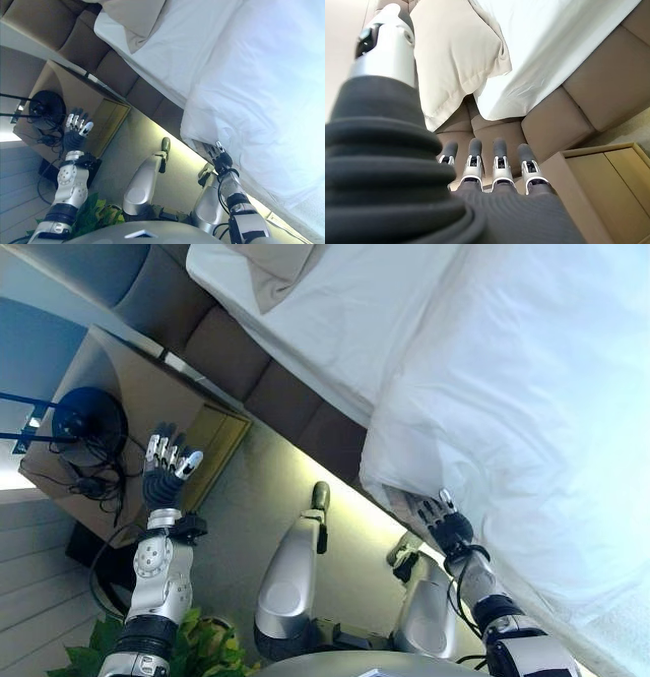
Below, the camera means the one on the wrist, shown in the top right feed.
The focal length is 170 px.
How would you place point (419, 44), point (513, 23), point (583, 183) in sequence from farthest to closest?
point (419, 44), point (513, 23), point (583, 183)

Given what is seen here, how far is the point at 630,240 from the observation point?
330 millimetres

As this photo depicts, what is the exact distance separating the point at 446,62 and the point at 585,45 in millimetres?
417

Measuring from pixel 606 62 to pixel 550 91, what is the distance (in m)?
0.17

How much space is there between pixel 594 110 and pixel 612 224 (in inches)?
10.78

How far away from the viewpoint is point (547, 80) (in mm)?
568

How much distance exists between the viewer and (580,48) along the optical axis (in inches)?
18.76

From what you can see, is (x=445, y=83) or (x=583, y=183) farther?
(x=445, y=83)

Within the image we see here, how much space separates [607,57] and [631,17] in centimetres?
9.1

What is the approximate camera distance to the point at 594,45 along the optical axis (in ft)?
1.54

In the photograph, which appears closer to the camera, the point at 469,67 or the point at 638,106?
the point at 638,106

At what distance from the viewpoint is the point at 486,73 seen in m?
0.60

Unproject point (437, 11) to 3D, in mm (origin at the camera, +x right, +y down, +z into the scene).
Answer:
(-202, -444, 673)

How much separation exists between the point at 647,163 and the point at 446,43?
0.69 metres

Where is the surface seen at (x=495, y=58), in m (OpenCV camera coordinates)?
(0.025, -0.210, 0.558)

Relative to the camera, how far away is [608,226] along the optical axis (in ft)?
1.13

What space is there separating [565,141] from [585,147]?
2.53 inches

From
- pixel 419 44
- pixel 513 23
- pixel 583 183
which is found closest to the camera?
pixel 583 183

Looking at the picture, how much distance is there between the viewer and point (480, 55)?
1.842 ft

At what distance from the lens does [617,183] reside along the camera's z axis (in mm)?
413

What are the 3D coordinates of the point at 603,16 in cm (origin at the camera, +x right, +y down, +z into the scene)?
(26.5, -24.3, 41.4)

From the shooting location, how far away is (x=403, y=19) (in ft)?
0.28

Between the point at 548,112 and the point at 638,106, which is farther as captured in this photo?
the point at 548,112
